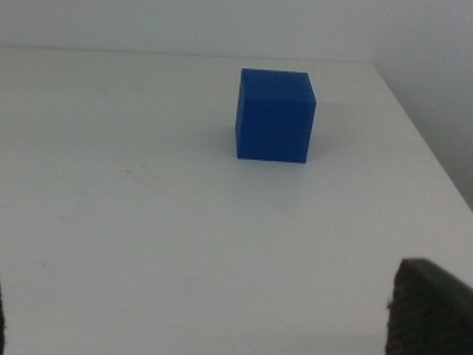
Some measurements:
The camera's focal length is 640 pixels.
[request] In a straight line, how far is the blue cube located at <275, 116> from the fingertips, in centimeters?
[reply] 34.2
